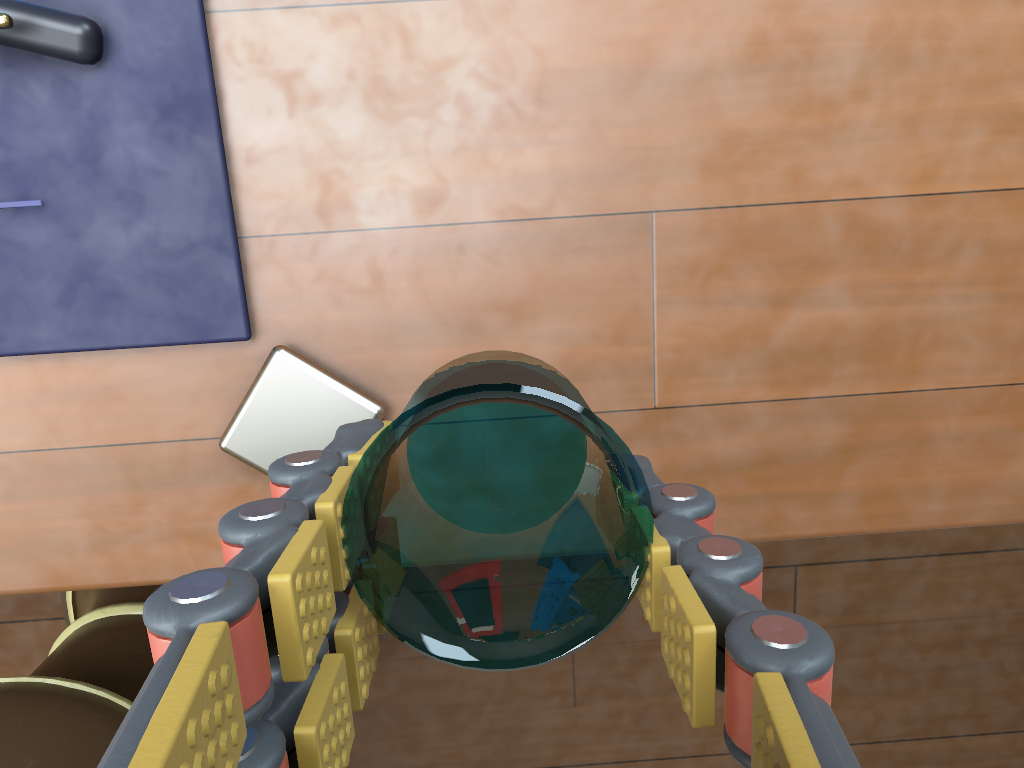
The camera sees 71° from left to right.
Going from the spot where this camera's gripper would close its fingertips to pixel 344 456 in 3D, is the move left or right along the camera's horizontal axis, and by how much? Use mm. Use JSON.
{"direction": "left", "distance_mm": 33}

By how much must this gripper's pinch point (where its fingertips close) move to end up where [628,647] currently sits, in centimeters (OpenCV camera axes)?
(23.5, 49.2, 127.3)

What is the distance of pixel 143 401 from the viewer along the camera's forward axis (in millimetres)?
512

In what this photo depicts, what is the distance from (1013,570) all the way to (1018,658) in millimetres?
202

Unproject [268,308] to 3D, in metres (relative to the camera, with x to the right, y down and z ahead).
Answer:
(-0.169, -0.052, 0.500)

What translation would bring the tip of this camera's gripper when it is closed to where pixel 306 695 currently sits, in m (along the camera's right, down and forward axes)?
(-0.031, 0.019, -0.045)

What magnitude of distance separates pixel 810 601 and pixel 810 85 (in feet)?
3.95

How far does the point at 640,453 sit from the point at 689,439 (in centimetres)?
3.7

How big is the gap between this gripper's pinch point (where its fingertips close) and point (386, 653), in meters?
1.38

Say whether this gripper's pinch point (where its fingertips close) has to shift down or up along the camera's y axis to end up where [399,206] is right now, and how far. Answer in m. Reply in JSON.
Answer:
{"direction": "up", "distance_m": 0.153}

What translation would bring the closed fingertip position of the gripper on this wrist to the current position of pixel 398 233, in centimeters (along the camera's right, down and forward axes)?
(-7.4, -13.6, 32.6)

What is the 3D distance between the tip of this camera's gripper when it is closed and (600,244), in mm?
362

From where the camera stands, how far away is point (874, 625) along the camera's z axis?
1.45 m

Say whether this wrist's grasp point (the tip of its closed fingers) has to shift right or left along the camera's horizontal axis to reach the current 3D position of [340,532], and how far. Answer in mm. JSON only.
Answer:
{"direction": "left", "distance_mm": 28}

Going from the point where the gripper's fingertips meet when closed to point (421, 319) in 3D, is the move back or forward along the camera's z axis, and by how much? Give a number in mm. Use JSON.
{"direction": "forward", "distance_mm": 340}

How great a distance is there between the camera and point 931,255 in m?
0.51

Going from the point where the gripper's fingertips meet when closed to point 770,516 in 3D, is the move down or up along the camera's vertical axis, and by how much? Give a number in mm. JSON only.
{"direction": "down", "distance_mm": 68}

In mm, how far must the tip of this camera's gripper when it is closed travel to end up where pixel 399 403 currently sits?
363

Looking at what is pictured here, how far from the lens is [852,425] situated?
21.05 inches

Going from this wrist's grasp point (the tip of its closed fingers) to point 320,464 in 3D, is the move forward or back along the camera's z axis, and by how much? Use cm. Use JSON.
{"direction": "back", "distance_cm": 1.9}
